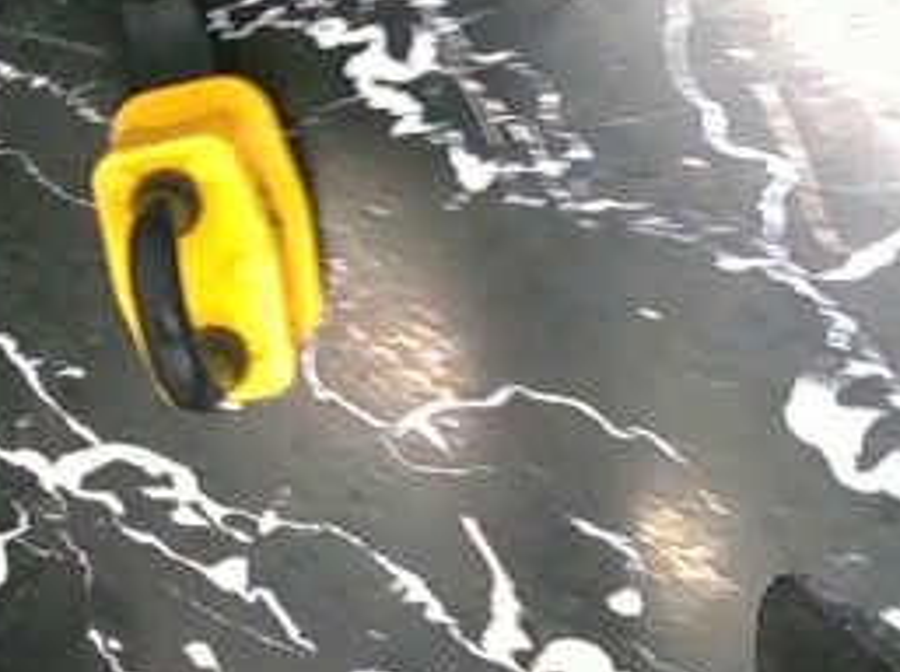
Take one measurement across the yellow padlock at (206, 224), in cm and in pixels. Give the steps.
True size ~ 5.6 cm
Edges: (177, 86), (245, 401)
Size in the image = sqrt((245 - 177)**2 + (401 - 86)**2) = 322 px
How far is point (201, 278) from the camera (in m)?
0.214
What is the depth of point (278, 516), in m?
0.279
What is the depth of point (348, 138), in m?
0.248
